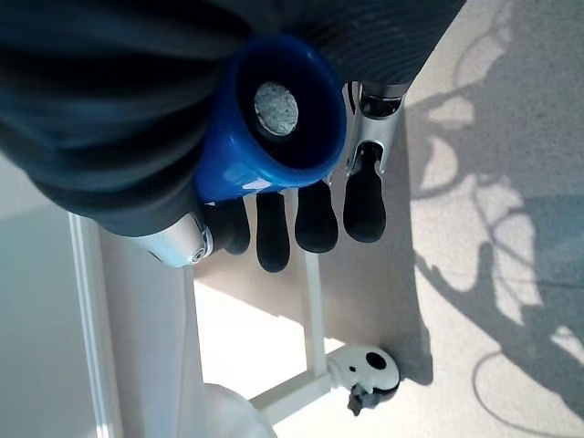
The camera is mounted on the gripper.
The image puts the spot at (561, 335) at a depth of 14.9in.
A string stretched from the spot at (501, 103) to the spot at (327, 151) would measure 18.3in.
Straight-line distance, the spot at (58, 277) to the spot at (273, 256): 5.2in.
